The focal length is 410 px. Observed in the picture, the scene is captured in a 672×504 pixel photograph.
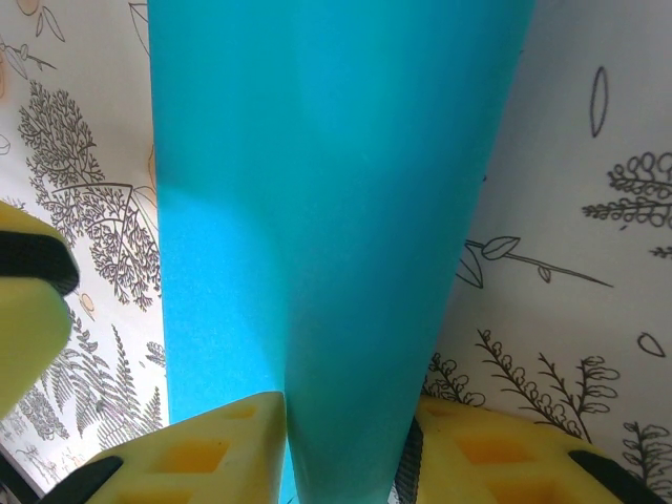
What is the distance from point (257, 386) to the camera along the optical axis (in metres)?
0.108

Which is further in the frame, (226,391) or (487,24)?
(226,391)

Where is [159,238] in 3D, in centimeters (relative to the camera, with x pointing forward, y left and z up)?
(11.7, 5.1, 0.4)

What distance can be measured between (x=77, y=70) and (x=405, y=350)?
0.374ft

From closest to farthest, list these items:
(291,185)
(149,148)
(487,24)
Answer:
(487,24) < (291,185) < (149,148)

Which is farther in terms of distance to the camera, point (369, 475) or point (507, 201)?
point (369, 475)

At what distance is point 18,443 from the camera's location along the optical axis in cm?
30.5

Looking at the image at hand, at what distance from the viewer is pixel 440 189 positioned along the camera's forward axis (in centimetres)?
6.2

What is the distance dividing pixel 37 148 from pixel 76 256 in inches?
1.54

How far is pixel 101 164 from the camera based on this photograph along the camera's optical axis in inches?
4.74

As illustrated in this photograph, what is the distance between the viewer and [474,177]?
0.064 metres

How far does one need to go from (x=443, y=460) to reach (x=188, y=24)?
0.095 meters

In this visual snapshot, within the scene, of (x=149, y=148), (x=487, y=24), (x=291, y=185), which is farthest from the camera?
(x=149, y=148)

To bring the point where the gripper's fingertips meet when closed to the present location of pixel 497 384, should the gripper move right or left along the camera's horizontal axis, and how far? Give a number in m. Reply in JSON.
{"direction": "right", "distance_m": 0.028}

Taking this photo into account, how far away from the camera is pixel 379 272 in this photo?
6.9 cm

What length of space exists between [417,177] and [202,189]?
0.058 m

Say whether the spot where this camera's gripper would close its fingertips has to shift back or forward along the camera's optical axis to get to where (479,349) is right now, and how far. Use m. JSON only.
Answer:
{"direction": "back", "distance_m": 0.018}

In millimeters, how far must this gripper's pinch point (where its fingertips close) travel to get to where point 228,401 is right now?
44

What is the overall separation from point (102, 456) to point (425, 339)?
5.6 cm

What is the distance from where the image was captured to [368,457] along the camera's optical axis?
83 mm

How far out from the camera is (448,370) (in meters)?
0.080

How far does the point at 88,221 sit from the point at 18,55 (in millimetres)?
53

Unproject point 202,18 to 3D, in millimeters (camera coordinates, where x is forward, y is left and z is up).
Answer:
(81, 28, 47)

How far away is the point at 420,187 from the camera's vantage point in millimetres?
62

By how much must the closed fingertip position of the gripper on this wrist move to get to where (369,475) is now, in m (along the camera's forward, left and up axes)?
(-0.008, -0.005, -0.011)

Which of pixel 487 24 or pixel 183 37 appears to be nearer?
pixel 487 24

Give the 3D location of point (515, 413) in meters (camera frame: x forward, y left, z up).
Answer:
(0.076, -0.033, -0.030)
